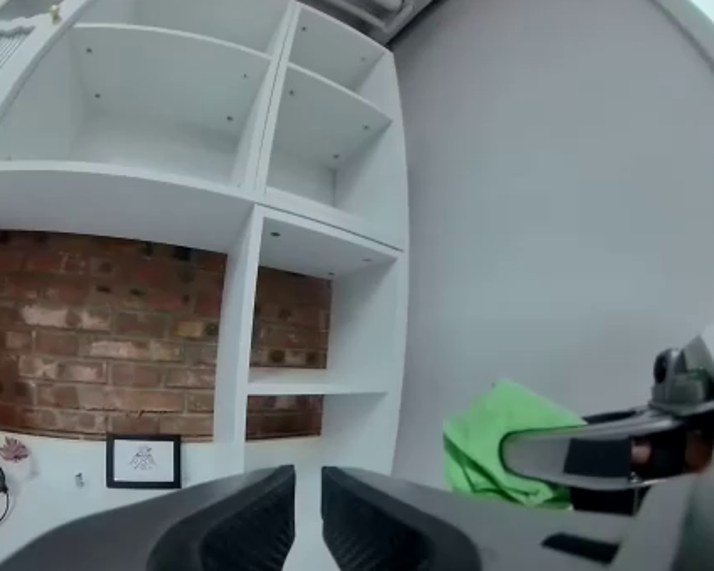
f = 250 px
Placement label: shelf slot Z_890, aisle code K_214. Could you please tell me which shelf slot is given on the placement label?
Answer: The shelf slot is Z_890.
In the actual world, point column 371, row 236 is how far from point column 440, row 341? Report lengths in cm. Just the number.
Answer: 47
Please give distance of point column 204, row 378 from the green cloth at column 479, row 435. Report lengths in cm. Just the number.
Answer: 57
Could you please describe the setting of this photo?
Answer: It is an indoor space with white shelving next to a plain, pale grey wall.
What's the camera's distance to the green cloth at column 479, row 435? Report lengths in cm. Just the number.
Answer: 15
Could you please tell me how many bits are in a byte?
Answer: Eight bits.
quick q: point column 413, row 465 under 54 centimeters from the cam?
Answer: No
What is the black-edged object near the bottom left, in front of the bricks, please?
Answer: It is a small framed picture with a black frame.
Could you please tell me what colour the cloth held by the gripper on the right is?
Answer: The cloth is bright green.
